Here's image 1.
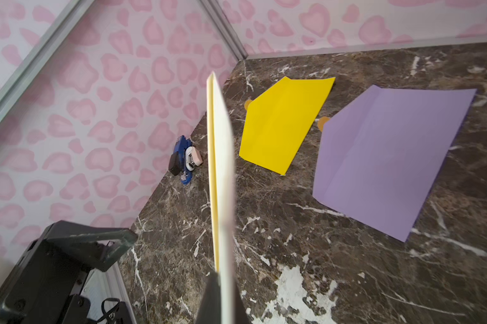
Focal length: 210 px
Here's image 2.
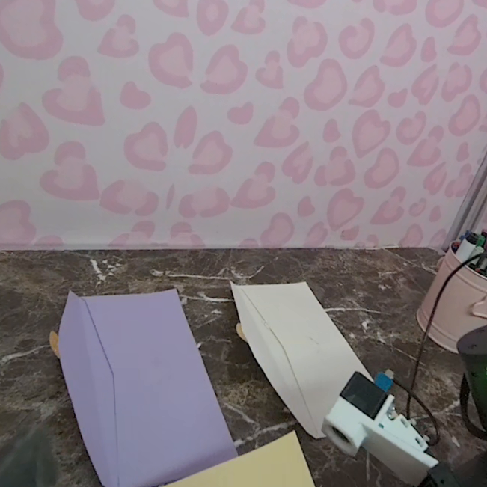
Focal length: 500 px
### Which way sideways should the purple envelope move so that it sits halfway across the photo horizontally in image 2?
Right

